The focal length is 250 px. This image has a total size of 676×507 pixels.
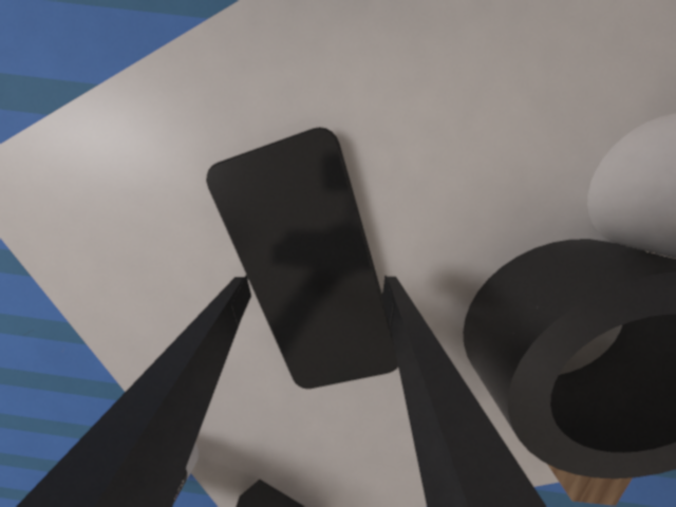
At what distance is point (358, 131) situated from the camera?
0.126 meters

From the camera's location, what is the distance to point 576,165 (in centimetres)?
12.5

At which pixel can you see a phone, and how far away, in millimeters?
(306, 257), 139 millimeters

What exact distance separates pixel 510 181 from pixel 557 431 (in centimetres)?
12.4

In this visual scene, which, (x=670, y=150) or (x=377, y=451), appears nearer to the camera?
(x=670, y=150)

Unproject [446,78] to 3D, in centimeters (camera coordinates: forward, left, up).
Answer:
(11.7, -5.2, 8.4)

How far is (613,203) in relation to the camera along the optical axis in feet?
0.385

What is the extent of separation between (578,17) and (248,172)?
165mm

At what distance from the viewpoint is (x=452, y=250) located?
14.2 centimetres

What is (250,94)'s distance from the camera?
0.124 m

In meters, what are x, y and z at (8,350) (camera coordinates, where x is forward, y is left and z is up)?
(0.185, 0.248, -0.073)

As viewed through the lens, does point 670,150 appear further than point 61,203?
No

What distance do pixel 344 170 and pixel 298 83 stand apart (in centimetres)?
4.8

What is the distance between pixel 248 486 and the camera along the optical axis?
0.215 m

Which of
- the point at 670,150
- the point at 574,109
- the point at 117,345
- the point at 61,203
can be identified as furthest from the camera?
the point at 117,345

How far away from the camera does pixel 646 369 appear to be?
136 mm

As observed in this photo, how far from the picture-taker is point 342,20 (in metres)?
0.113

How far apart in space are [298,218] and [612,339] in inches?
8.16
